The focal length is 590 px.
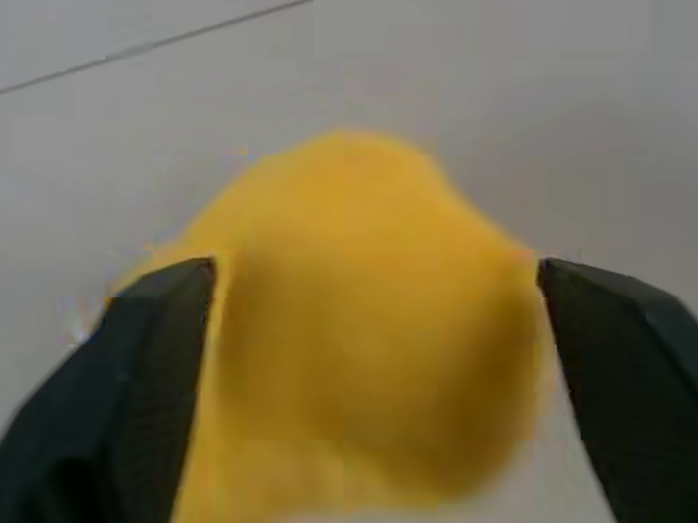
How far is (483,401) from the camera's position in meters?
0.10

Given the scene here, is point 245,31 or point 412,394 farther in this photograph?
point 245,31

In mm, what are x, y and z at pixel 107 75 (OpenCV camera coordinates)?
(-112, -87, 265)

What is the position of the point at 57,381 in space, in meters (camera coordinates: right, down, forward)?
(-0.033, 0.014, 0.067)

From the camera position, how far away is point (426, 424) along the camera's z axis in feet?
0.32

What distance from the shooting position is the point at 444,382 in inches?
3.79

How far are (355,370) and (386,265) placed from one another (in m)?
0.02

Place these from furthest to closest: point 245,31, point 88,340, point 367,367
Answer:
point 245,31, point 367,367, point 88,340

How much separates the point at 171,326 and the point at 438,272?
4.6cm

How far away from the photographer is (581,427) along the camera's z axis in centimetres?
8.9

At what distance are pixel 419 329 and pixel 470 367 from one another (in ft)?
0.03

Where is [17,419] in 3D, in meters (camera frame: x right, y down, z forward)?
(-0.037, 0.018, 0.065)

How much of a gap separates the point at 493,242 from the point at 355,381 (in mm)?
35

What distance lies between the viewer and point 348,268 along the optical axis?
0.10 metres

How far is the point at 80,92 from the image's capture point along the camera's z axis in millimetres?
266

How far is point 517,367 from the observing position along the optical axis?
9.5 centimetres

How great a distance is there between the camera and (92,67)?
10.64 inches

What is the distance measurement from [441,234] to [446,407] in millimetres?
30

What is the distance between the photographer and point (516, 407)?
0.10 metres

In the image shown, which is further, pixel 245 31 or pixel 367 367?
pixel 245 31

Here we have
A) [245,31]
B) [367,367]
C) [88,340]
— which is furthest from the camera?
[245,31]

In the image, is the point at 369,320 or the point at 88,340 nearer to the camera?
the point at 88,340
